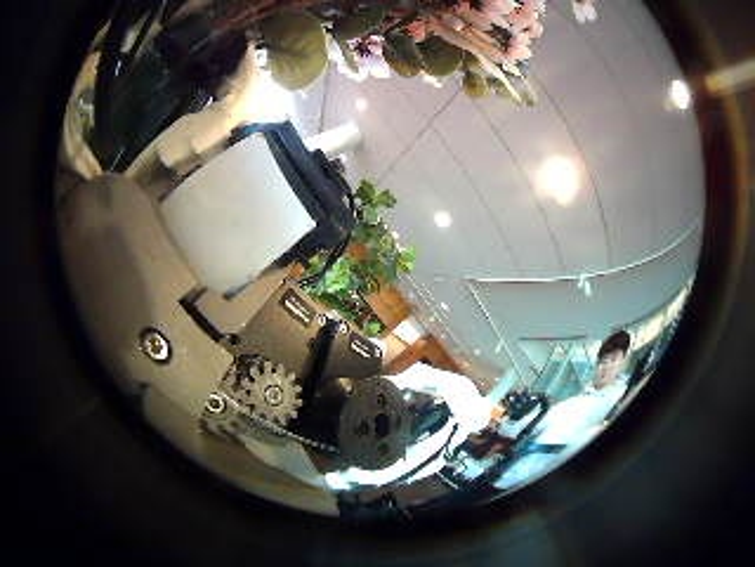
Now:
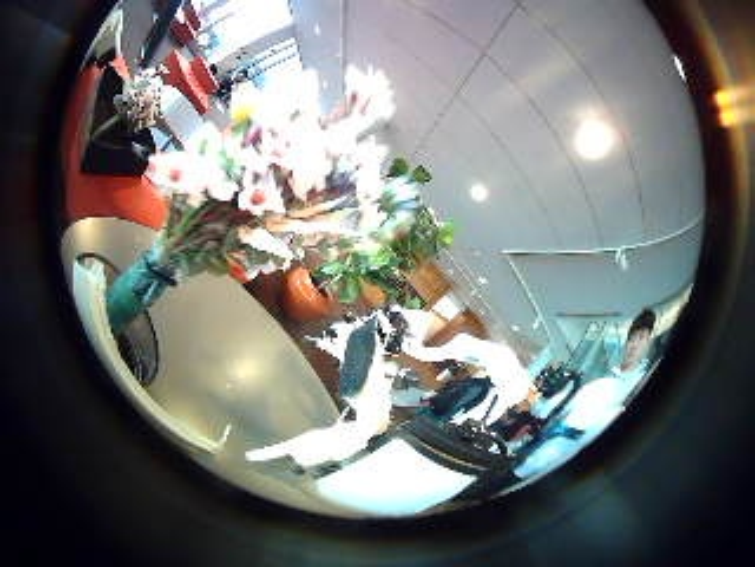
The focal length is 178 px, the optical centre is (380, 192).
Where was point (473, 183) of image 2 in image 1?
[437, 209]
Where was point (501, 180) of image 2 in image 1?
[465, 208]
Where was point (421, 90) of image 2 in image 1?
[396, 116]
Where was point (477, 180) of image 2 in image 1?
[442, 207]
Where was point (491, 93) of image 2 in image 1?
[463, 126]
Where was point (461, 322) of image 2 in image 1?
[421, 347]
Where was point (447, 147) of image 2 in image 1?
[415, 173]
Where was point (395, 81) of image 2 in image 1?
[372, 104]
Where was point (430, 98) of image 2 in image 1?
[404, 124]
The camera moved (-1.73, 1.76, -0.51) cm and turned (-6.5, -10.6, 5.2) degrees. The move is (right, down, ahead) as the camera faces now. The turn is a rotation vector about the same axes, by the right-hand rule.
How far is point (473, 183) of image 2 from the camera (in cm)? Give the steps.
Match in image 1: (437, 209)
Lens distortion: small
Without the rotation = (437, 209) rotated by (6.5, 10.6, -5.2) degrees = (476, 182)
Shift in x = 476 − 473 = 3 px, too small to triangulate
Estimated depth ≈ 256.0 cm
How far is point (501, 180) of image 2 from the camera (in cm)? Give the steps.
Match in image 1: (465, 208)
Lens distortion: too large to triangulate
Estimated depth ≈ 201.9 cm
